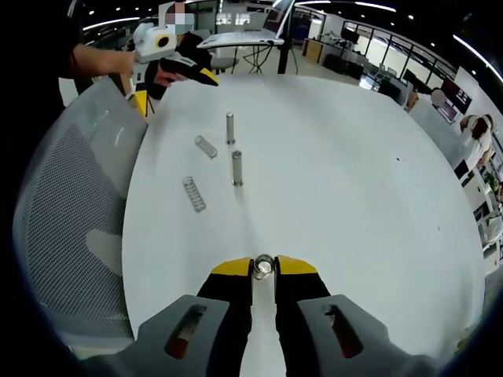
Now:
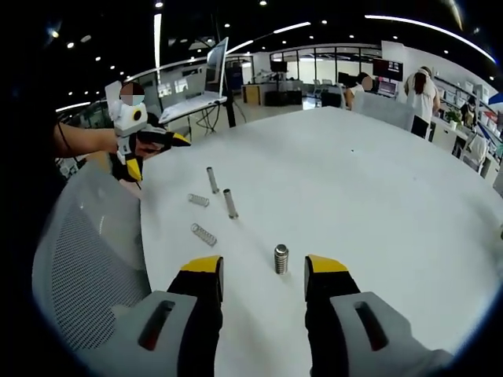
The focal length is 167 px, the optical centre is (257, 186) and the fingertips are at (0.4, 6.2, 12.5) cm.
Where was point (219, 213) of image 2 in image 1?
[223, 172]
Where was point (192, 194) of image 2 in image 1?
[202, 137]
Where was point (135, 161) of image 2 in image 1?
[145, 93]
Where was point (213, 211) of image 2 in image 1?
[217, 167]
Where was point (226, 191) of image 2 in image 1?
[237, 154]
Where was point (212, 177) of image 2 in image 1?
[231, 126]
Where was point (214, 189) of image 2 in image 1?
[229, 139]
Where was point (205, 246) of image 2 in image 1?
[191, 210]
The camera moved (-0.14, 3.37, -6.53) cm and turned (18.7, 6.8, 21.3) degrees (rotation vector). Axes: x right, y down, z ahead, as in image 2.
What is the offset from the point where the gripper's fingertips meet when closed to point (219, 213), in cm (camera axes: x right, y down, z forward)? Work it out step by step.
Match in image 1: (223, 172)
Lens distortion: small
With the camera's turn undone = (223, 172) rotated by (-18.7, -6.8, -21.3) degrees = (208, 245)
Shift in y = 245 - 213 = 32 px
Pixels from centre = 245 - 186 = 59 px
Depth = (focal length * move down - pixels from centre * move ahead) / shift = (167 * 3.37 - 59 * (-6.53)) / 32 = (562.79 - (-385.27)) / 32 = 948.06 / 32 = 29.6 cm
Right of the camera ≈ -6.9 cm
Down from the camera ≈ 4.9 cm
From the fingertips = (right, down, depth) - fingertips = (-6.9, 4.9, 29.6) - (0.4, 6.2, 12.5) = (-7.3, -1.3, 17.1) cm
Would the fingertips close on that exact spot? no
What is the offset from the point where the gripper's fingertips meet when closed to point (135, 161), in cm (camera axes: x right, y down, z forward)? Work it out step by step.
Match in image 1: (145, 93)
Lens distortion: too large to triangulate
Estimated depth ≈ 22.3 cm
Right of the camera ≈ -20.5 cm
Down from the camera ≈ -4.2 cm
From the fingertips = (right, down, depth) - fingertips = (-20.5, -4.2, 22.3) - (0.4, 6.2, 12.5) = (-20.9, -10.4, 9.8) cm
Would the fingertips close on that exact spot? no
